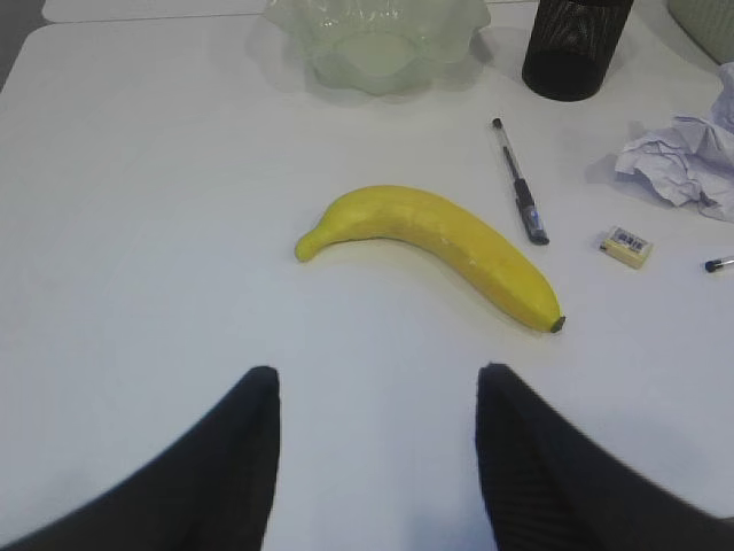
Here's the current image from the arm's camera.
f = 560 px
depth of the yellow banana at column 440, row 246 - 41.1 cm
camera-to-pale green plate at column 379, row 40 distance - 61.2 cm
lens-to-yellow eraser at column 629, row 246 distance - 42.8 cm
